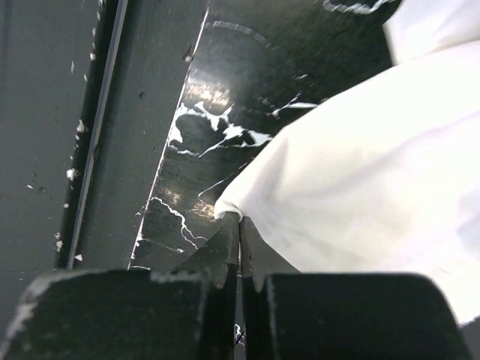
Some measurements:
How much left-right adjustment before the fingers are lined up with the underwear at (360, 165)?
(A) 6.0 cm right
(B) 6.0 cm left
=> A
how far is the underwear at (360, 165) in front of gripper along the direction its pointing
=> 1.9 cm
